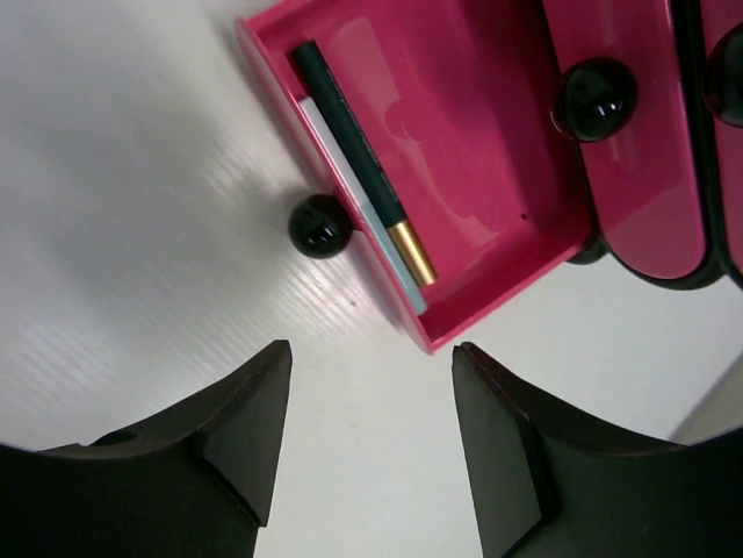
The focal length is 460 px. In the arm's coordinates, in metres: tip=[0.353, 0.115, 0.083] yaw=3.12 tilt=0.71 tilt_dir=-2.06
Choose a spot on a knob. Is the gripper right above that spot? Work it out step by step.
Knob: at (319, 223)
Spot straight below the gripper: (301, 284)
Offset right in the picture ≈ 0.002 m
Offset up in the picture ≈ 0.035 m
Picture right, in the arm's axes = (cos(yaw), sin(yaw)) = (cos(3.12), sin(3.12)) = (-1.000, 0.022)
Picture up, in the arm's axes = (-sin(yaw), cos(yaw)) = (-0.022, -1.000)
Move = offset right × picture right + offset up × picture up = 0.002 × (-1.000, 0.022) + 0.035 × (-0.022, -1.000) = (-0.003, -0.035) m
Goal = tip + move = (0.353, 0.115) + (-0.003, -0.035) = (0.350, 0.080) m
Distance to move = √((-0.003)² + (-0.035)²) = 0.035 m
Lined up (within 0.02 m)? 0.035 ≥ 0.02, so no
